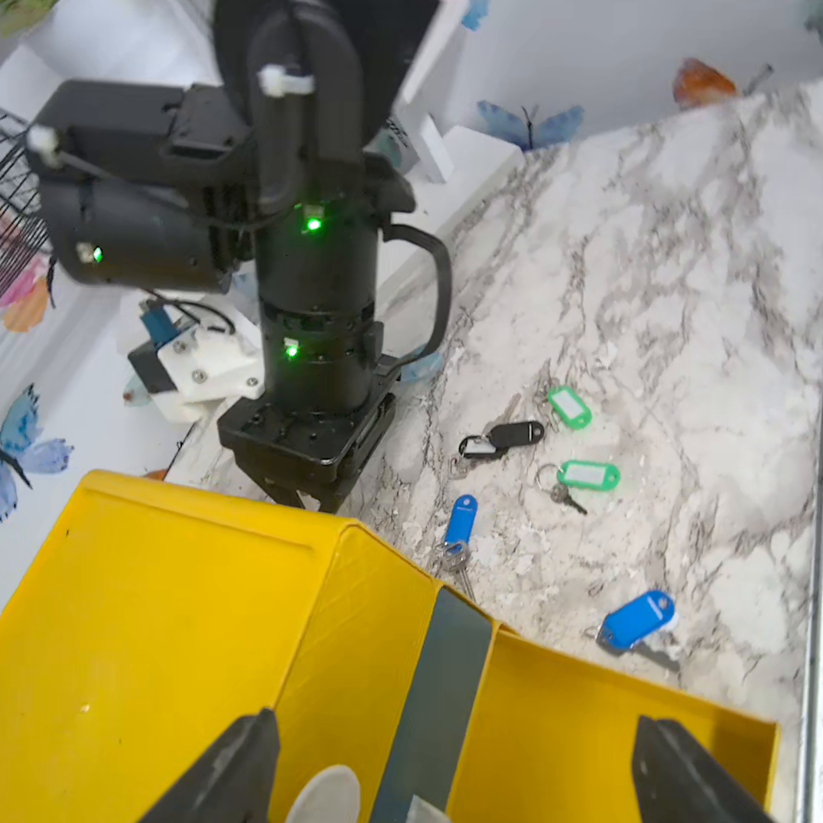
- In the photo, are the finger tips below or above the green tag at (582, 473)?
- Below.
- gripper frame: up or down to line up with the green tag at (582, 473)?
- Down.
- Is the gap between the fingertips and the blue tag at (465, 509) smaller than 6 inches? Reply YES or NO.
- NO.
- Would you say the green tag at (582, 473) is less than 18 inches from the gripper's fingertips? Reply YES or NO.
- YES.
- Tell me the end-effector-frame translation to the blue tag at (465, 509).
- Right 0.5 inches, down 5.9 inches, forward 11.8 inches.
